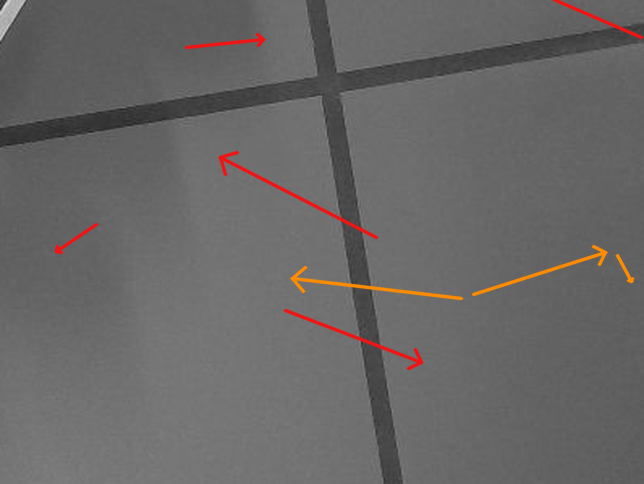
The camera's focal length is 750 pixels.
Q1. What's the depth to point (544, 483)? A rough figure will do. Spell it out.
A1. thirty-nine centimetres

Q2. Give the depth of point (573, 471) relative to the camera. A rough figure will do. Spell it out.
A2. thirty-nine centimetres

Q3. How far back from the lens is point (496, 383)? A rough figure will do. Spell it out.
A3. thirty-nine centimetres

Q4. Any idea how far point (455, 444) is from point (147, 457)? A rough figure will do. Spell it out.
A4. sixteen centimetres

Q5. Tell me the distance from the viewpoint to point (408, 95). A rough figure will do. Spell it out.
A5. thirty-nine centimetres

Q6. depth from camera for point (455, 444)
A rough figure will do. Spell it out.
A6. thirty-nine centimetres

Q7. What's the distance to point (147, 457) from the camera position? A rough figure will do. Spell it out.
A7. thirty-nine centimetres

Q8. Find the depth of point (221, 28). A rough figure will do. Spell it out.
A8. thirty-nine centimetres

